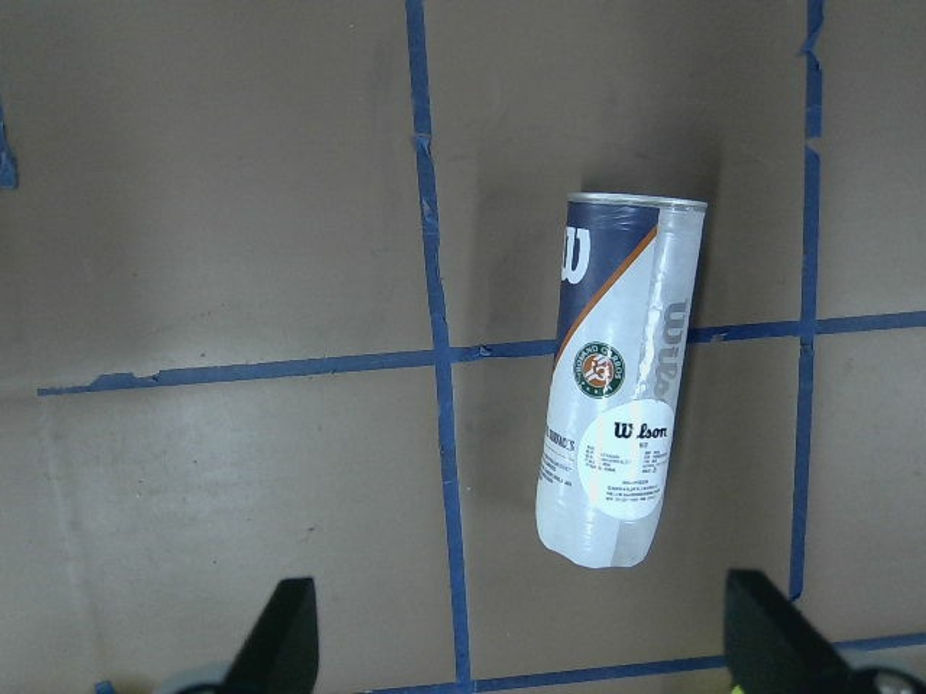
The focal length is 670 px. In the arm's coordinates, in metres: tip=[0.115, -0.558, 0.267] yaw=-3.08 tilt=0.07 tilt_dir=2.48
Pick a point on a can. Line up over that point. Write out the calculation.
Can: at (631, 246)
Spot straight below the gripper: (464, 380)
Offset right in the picture ≈ 0.084 m
Offset up in the picture ≈ 0.084 m
Picture right, in the arm's axes = (cos(yaw), sin(yaw)) = (cos(-3.08), sin(-3.08)) = (-0.998, -0.062)
Picture up, in the arm's axes = (-sin(yaw), cos(yaw)) = (0.062, -0.998)
Move = offset right · picture right + offset up · picture up = 0.084 · (-0.998, -0.062) + 0.084 · (0.062, -0.998) = (-0.079, -0.089) m
New position = tip + move = (0.115, -0.558) + (-0.079, -0.089) = (0.036, -0.647) m
Length of the move = √((-0.079)² + (-0.089)²) = 0.119 m
Lined up already (within 0.02 m)? 0.119 ≥ 0.02, so no
